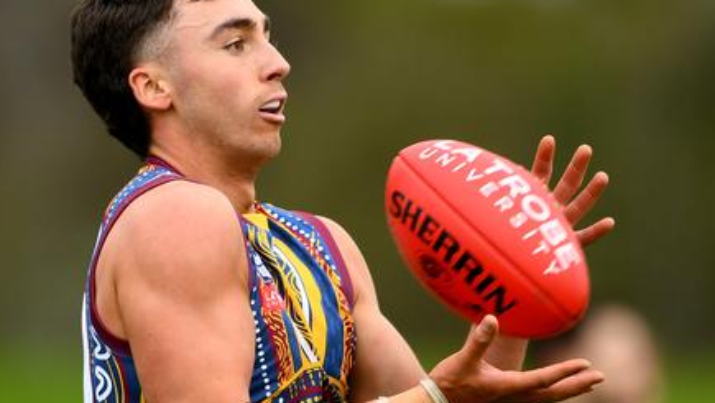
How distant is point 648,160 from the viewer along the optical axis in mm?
76235

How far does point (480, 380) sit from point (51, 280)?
72.1m

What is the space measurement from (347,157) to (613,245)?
295 inches

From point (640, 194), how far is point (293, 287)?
6699 cm

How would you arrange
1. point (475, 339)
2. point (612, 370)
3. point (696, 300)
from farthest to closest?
point (696, 300) → point (612, 370) → point (475, 339)

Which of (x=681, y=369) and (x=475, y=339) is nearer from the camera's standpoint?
(x=475, y=339)

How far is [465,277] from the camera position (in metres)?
8.40

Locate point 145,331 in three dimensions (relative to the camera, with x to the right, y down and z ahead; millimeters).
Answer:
(-479, 294, 7995)

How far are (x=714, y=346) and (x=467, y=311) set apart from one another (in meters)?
65.0

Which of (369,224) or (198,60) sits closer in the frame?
(198,60)

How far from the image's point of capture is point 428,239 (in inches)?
337

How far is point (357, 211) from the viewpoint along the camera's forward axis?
250 ft

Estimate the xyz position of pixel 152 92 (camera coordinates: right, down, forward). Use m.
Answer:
(-0.53, -0.28, 9.05)

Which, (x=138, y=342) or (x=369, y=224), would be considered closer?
(x=138, y=342)

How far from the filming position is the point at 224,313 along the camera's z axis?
8.02m

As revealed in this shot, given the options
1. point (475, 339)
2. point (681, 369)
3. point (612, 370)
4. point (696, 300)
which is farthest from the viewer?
point (696, 300)

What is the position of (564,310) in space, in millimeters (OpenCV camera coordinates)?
(489, 256, 8360)

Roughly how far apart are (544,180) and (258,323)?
1.06m

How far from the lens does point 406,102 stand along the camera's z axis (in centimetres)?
7885

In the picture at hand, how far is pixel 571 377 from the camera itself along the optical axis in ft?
26.2

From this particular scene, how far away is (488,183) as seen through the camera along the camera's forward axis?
8534mm

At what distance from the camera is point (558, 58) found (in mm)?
79561

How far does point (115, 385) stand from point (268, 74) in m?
0.99
